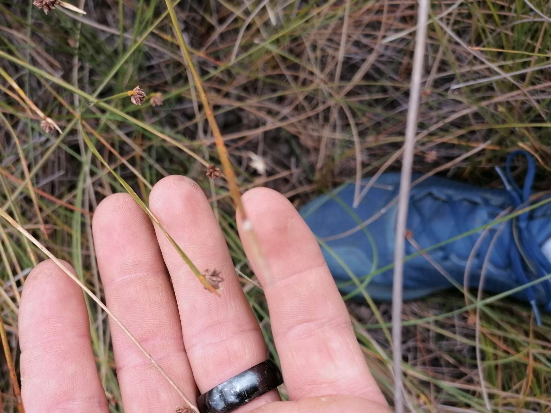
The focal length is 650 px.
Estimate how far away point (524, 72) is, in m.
0.211
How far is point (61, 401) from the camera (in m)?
0.166
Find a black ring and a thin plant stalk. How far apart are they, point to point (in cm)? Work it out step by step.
Black ring: pixel (239, 391), depth ~ 16.7 cm
Thin plant stalk: pixel (97, 302), depth ~ 14.9 cm
Offset in the image plane ~ 4.0 cm
Depth offset = 16.7 - 14.9 = 1.8 cm
Straight-line distance = sqrt(offset in the image plane**2 + depth offset**2) = sqrt(4.0**2 + 1.8**2) = 4.4 cm
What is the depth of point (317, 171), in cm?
24.2
